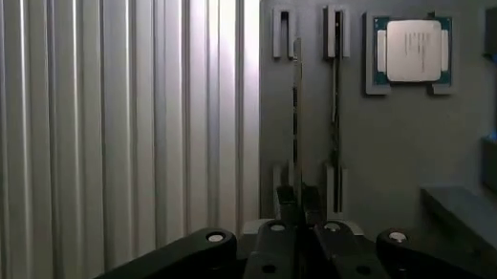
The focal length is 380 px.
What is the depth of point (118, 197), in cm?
28.2
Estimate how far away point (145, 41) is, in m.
0.279
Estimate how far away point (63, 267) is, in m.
0.286
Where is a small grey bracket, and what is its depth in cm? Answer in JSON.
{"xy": [331, 10], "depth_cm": 24.4}
